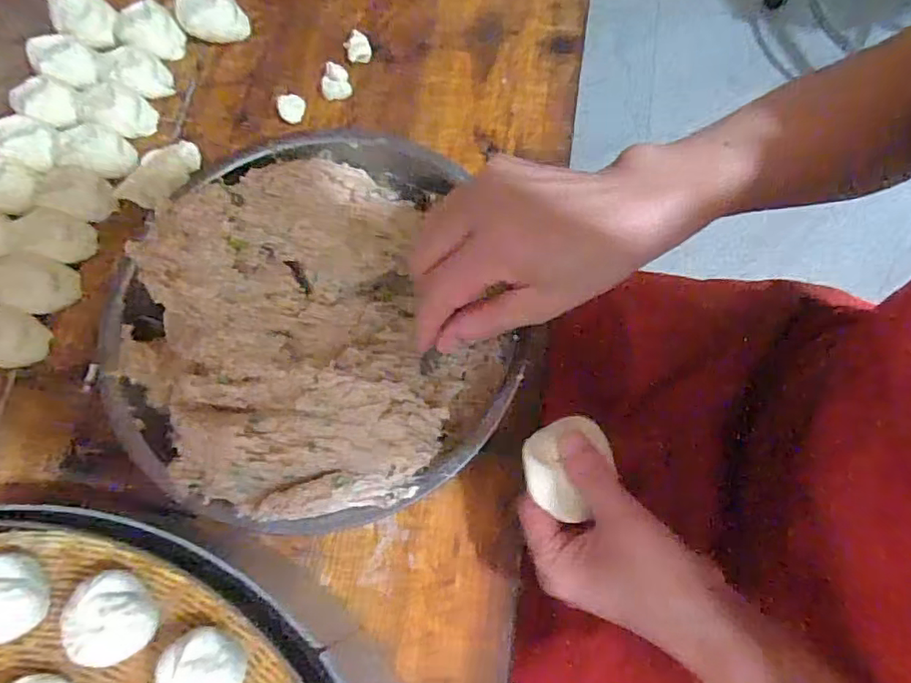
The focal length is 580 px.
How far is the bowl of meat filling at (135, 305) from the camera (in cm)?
37.2
